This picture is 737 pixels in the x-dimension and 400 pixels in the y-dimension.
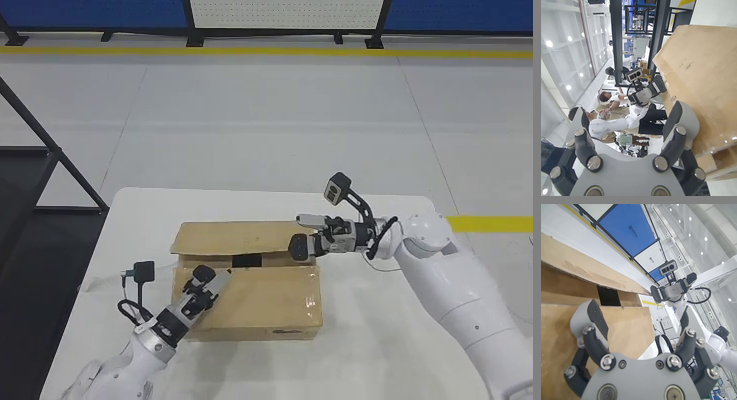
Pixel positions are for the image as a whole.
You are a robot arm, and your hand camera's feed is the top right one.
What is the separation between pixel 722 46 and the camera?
11.3cm

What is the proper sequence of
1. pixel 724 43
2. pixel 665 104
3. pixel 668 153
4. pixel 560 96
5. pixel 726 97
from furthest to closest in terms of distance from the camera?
pixel 560 96
pixel 665 104
pixel 724 43
pixel 726 97
pixel 668 153

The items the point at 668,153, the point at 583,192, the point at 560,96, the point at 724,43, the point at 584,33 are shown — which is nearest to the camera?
the point at 583,192

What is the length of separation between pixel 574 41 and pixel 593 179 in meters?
4.941

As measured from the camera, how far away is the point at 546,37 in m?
2.303

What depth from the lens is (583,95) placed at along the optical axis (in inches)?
150.48

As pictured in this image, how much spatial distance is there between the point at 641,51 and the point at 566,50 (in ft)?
10.127

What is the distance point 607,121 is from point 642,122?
0.478 metres

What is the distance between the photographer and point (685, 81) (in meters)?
0.134

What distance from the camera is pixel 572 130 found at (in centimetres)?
7.9

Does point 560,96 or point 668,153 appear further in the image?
point 560,96

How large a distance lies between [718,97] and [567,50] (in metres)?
4.547

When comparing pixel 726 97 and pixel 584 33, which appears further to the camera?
pixel 584 33

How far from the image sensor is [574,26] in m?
3.313

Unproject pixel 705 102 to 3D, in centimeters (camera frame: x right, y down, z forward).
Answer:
(7.1, 0.5, 9.7)

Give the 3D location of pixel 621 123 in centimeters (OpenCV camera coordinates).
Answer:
(-13.1, 18.7, 64.2)

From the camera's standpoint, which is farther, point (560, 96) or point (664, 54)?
point (560, 96)

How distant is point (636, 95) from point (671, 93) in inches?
7.27

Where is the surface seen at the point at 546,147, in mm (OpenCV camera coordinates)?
(-422, 228, 359)

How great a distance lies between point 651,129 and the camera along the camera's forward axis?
3.203 ft

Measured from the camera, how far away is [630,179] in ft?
0.166

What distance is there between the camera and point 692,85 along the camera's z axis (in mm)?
122

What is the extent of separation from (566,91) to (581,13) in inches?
140.62
